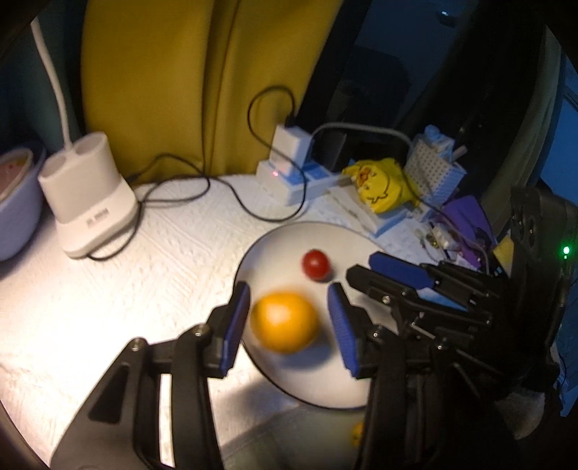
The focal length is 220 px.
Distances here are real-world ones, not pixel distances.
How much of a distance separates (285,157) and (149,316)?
0.228 m

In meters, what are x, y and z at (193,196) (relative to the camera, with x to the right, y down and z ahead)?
(-0.114, -0.046, 0.250)

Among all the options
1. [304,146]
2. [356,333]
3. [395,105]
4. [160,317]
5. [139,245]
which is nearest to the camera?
[356,333]

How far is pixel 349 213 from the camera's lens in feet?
0.984

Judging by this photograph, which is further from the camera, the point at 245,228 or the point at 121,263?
the point at 245,228

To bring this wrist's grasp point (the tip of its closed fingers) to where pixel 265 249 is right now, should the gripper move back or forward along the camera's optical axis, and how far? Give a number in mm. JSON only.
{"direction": "forward", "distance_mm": 64}

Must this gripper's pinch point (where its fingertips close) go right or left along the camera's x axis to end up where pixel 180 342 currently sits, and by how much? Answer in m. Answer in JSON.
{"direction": "left", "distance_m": 0.039}

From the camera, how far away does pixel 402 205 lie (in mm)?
328

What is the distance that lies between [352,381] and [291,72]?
1.012 feet

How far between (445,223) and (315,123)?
11.71 inches

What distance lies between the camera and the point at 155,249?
0.610ft

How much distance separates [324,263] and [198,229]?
13.2 cm

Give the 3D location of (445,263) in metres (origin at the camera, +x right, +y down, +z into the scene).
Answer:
(0.137, 0.026, 0.155)

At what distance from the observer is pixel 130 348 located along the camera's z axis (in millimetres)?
61

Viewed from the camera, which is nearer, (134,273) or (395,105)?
(134,273)

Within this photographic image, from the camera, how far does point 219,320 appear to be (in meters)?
0.085

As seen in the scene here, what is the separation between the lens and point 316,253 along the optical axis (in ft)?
0.651

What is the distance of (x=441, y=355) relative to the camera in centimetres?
6.2

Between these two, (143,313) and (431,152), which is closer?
(143,313)

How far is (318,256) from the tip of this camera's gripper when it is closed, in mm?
74

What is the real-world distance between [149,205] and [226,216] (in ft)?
0.310

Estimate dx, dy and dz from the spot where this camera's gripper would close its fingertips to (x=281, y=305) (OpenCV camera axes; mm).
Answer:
(-3, 6, -7)

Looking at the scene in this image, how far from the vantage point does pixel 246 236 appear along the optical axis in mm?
232

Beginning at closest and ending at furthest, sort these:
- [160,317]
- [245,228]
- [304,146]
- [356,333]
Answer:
[356,333] → [160,317] → [245,228] → [304,146]

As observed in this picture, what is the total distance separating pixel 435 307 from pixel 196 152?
0.294m

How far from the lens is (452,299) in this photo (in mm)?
132

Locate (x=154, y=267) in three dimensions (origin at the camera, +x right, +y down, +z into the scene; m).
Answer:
(-0.120, 0.030, 0.174)
